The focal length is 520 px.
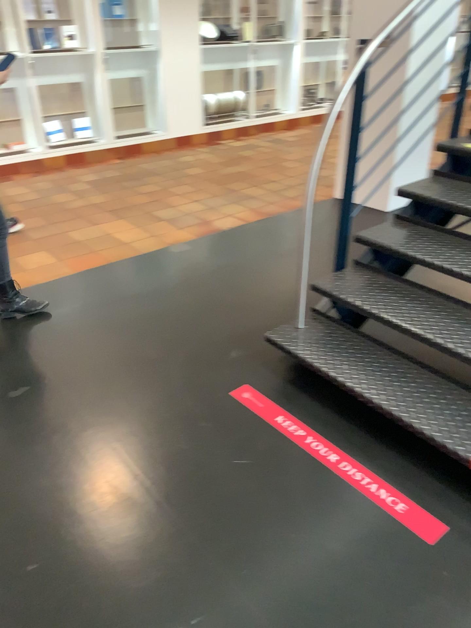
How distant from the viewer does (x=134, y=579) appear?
1535 mm

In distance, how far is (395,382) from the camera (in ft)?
6.79

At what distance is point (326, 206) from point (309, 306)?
93.5 inches

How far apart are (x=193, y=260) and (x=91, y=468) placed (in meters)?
1.95

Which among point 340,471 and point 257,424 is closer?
point 340,471

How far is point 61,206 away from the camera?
15.0ft

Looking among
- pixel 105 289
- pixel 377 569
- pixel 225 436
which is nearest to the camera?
pixel 377 569

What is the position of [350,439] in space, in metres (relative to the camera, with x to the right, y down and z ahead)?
(0.46, 0.52, 2.04)

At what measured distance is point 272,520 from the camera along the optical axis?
1.72 meters

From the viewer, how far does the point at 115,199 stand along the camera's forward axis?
4762mm

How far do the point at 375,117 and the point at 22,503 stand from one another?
3669 mm

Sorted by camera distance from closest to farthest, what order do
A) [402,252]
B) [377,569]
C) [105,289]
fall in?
[377,569] < [402,252] < [105,289]

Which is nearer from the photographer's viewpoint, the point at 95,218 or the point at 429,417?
the point at 429,417

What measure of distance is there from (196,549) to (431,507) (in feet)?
2.63

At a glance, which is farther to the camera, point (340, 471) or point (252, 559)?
point (340, 471)

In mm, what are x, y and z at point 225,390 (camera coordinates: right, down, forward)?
(-39, 372, 2336)

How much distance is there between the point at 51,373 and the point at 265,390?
39.6 inches

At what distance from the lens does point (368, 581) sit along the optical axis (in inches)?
60.1

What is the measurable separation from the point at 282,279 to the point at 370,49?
157 centimetres

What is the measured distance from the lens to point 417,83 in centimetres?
392

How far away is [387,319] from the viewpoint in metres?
2.23

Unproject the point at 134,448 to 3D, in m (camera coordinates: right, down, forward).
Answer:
(-0.39, 0.55, 2.01)

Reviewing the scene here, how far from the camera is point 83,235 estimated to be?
401 cm
